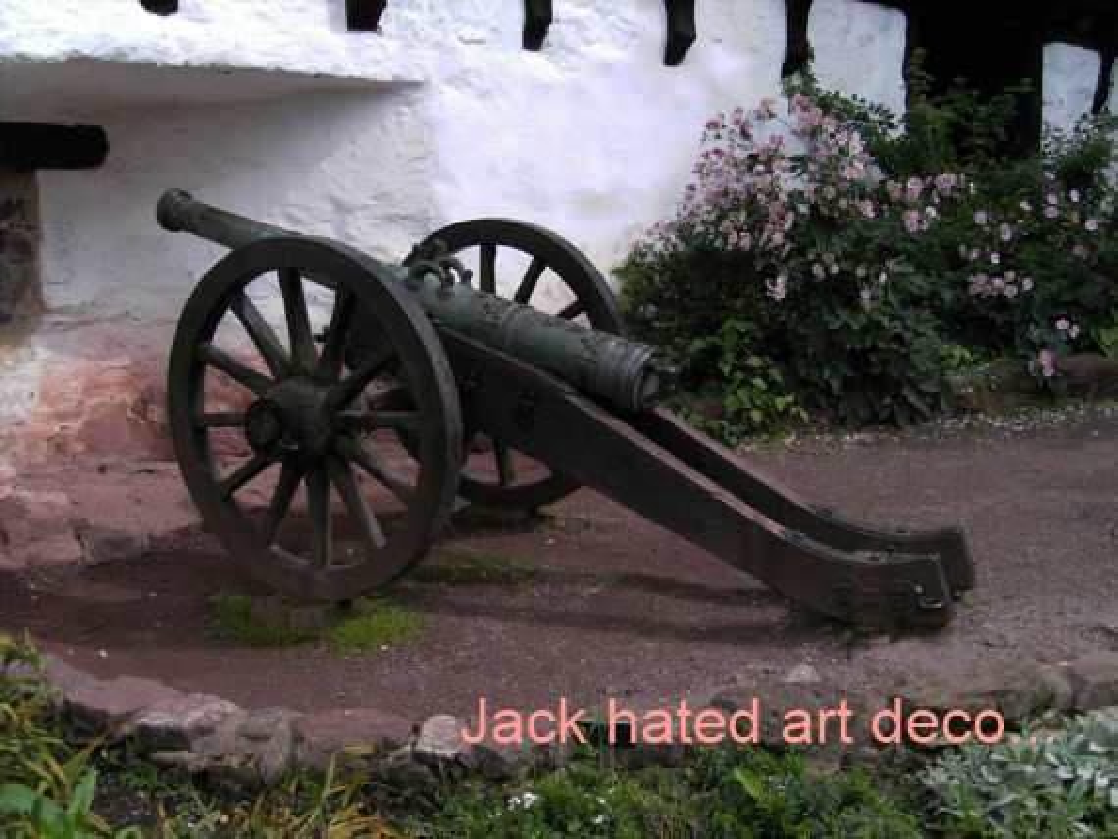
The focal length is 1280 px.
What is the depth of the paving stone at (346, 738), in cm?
272.1
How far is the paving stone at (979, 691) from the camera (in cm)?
270.5
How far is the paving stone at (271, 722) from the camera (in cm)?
275.0
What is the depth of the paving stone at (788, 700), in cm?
266.0
